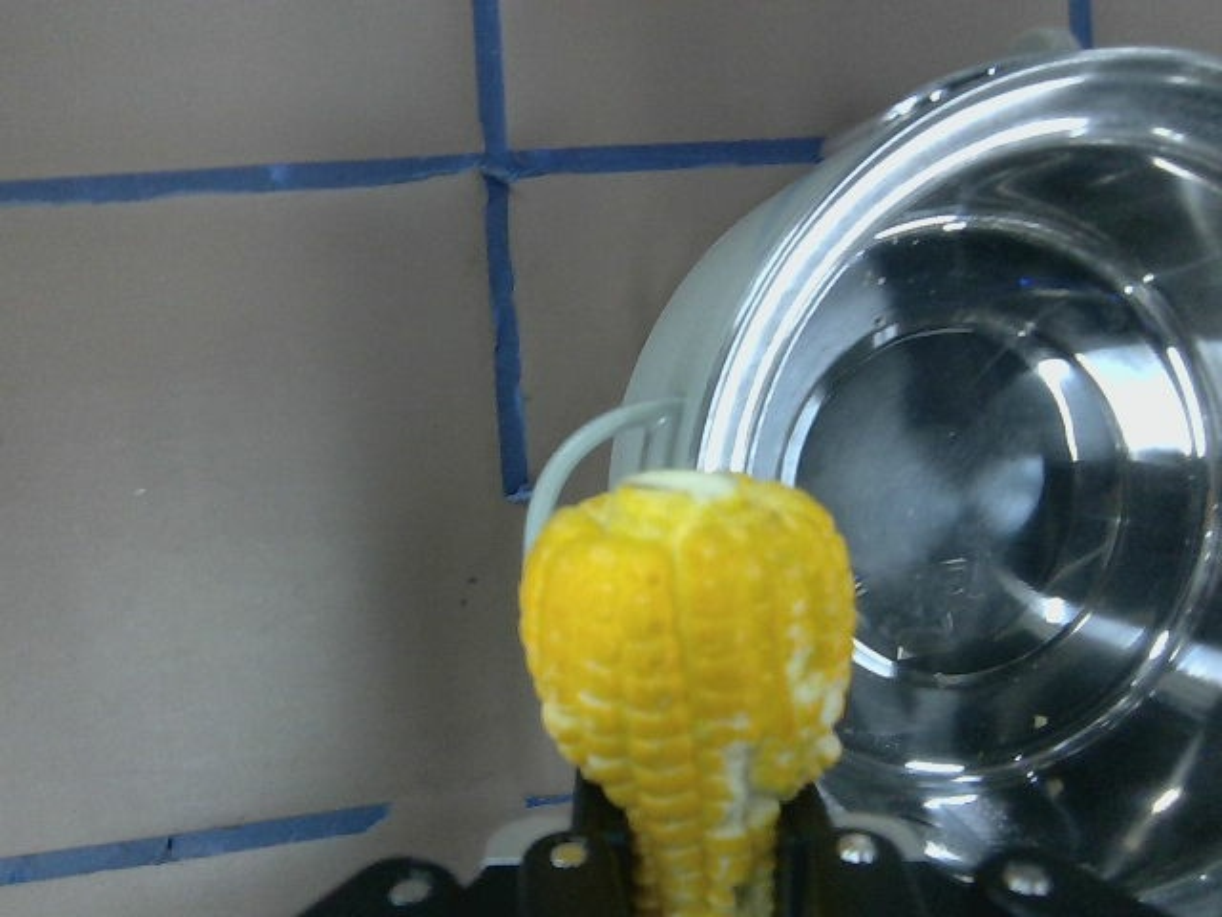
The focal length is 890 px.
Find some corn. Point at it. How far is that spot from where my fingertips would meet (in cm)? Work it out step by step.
Where the fingertips would meet: pixel (684, 779), depth ≈ 16.0 cm
Corn: pixel (690, 616), depth ≈ 12.4 cm
Ahead = object depth - fingertip depth = 12.4 - 16.0 = -3.6 cm
Right of the fingertips ≈ -0.2 cm
Down from the fingertips ≈ -3.6 cm
Total distance = √(ahead² + right² + down²) = √((-3.6)² + (-0.2)² + (-3.6)²) = 5.1 cm
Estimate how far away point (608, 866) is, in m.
0.115
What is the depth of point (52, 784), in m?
0.315
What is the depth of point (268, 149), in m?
0.323
